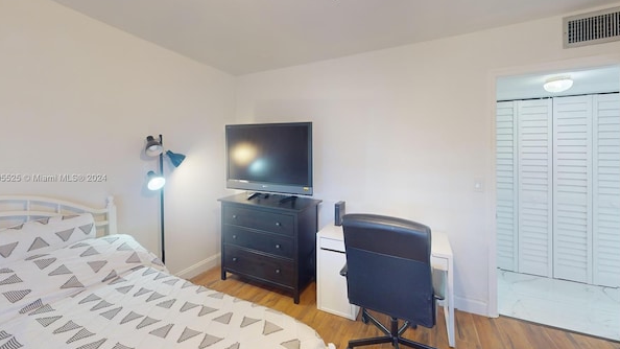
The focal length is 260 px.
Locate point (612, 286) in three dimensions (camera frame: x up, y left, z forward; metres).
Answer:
(-1.19, -3.20, 2.77)

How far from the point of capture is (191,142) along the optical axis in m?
2.88

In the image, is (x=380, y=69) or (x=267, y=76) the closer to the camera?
(x=380, y=69)

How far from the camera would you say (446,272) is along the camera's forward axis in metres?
1.92

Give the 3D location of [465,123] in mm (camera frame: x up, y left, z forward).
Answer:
(442, -1357, 2296)

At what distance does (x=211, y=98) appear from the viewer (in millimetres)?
3111

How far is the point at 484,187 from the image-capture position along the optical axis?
7.37ft

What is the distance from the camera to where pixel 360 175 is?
272 cm

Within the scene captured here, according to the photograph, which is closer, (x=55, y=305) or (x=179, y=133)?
(x=55, y=305)

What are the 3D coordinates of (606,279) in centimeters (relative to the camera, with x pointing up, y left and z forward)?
(-112, -317, 279)

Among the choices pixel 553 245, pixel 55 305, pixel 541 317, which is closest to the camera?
pixel 55 305

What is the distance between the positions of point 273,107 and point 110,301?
2.44 metres

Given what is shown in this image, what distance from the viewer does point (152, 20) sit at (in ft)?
6.68

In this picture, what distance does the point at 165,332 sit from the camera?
1.10 metres

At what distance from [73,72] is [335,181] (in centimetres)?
239

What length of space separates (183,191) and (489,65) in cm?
318

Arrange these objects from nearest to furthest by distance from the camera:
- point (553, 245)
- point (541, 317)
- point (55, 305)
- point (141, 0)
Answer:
1. point (55, 305)
2. point (141, 0)
3. point (541, 317)
4. point (553, 245)

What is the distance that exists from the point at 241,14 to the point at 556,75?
2784 mm

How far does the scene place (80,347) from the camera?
1.01 m

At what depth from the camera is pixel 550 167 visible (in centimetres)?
299

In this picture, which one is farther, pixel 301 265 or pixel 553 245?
pixel 553 245

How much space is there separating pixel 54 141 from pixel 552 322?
13.6 ft

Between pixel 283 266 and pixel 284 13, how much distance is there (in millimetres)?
2175
